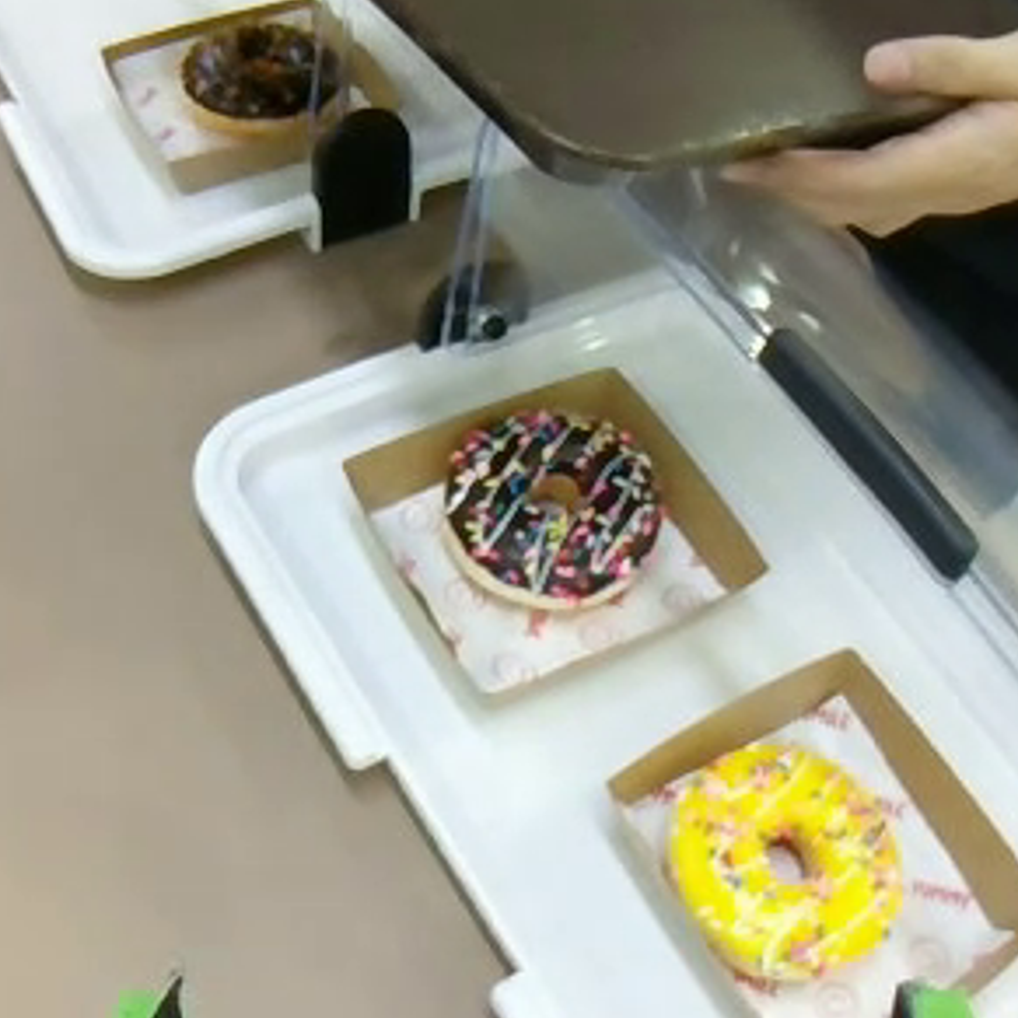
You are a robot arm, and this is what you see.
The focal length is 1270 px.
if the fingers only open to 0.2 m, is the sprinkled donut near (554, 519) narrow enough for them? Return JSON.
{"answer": true}
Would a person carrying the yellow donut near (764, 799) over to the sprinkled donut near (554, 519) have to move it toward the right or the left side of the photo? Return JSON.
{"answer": "left"}
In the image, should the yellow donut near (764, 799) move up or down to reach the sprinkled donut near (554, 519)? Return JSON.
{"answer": "up"}
